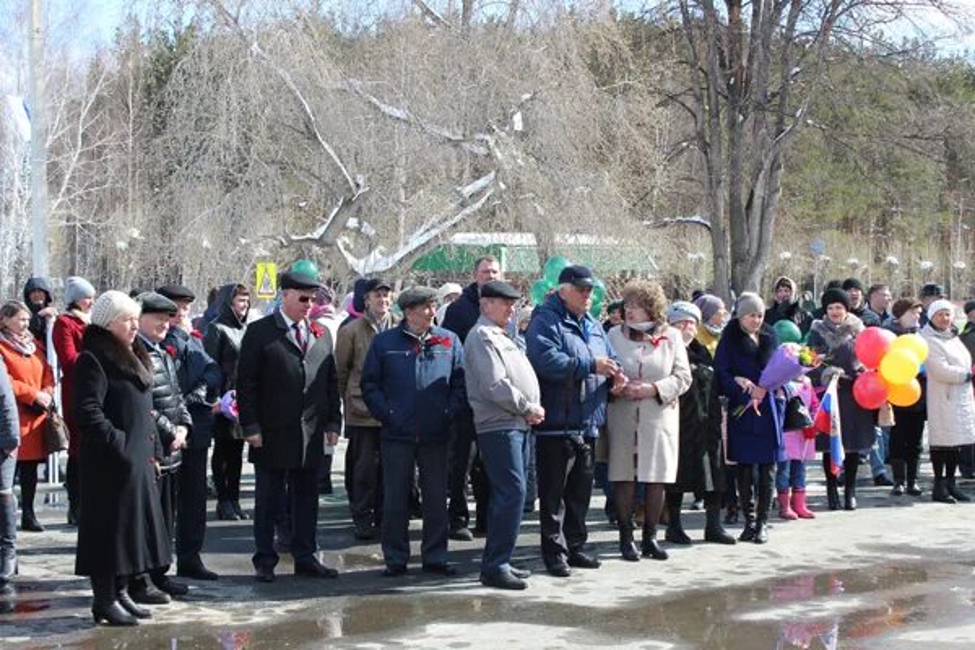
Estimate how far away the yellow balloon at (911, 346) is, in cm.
1182.8
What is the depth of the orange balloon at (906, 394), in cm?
1203.5
